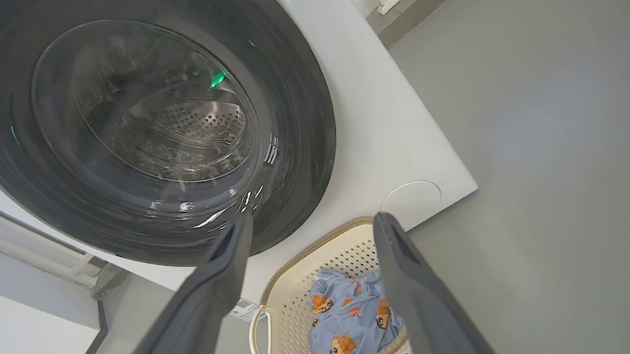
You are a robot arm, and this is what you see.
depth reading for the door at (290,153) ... 39.0cm
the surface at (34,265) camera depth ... 157.8cm
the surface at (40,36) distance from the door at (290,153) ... 30.2cm
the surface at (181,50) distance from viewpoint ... 35.6cm
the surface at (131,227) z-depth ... 45.7cm
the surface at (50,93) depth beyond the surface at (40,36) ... 5.5cm
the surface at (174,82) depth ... 40.2cm
